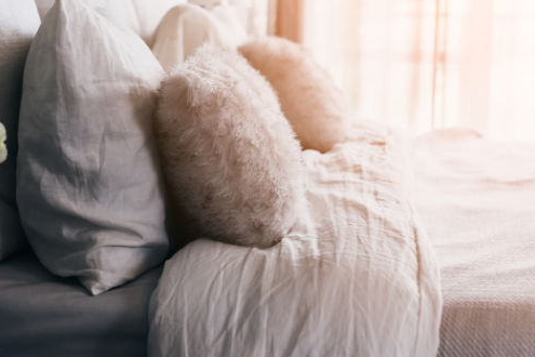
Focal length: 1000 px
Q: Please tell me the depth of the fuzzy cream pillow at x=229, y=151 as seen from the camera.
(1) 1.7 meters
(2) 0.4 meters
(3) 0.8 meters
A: 1
